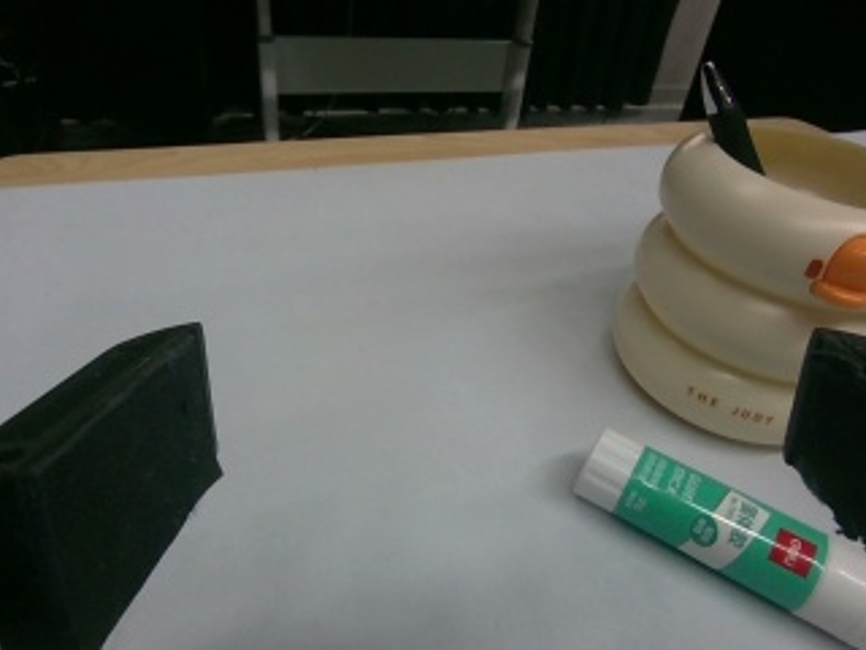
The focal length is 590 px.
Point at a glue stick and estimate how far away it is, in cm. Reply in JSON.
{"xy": [805, 567], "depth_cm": 16.7}
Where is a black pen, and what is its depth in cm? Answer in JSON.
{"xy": [723, 115], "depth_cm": 20.3}
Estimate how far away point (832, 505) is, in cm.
8.3
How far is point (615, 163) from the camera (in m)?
0.45
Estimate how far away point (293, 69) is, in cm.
160.3
